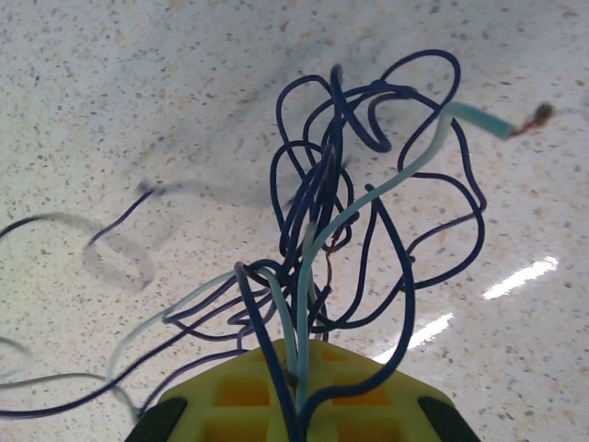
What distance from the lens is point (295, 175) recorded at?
0.171 m

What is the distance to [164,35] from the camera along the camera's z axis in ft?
0.568

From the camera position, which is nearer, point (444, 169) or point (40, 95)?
point (444, 169)

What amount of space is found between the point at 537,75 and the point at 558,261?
7.6 cm

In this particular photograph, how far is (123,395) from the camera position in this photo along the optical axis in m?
0.231

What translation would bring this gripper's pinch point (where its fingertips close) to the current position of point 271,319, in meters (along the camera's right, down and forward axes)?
(-0.015, 0.016, 0.099)

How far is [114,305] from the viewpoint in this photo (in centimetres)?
21.7

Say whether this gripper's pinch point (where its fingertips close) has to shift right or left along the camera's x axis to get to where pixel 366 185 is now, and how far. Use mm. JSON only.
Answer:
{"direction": "right", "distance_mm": 30}

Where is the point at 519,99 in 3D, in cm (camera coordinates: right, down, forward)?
(8.8, -4.9, 14.1)

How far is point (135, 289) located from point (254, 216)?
8.9 cm

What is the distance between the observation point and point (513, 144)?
0.475 ft

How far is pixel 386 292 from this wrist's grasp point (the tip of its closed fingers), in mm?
89

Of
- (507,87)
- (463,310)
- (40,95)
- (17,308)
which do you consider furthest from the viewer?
(17,308)

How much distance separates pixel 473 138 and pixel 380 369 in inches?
4.51

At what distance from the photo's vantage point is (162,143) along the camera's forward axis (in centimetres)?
18.6

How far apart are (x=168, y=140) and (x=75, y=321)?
13.7 cm

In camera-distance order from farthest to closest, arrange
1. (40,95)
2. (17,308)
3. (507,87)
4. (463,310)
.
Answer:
(17,308)
(40,95)
(463,310)
(507,87)

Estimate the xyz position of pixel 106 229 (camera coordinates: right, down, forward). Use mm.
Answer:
(-109, 3, 207)

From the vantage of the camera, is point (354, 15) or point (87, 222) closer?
point (354, 15)

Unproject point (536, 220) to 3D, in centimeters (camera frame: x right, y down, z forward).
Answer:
(10.0, -0.2, 14.9)

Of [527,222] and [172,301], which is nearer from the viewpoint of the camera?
[527,222]

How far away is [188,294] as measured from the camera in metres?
0.202

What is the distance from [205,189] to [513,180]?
141mm

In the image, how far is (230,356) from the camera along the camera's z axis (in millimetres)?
204

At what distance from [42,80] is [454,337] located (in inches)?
9.95

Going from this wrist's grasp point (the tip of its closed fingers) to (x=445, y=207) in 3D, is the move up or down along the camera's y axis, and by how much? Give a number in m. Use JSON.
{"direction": "up", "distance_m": 0.042}

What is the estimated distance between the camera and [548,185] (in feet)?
0.475
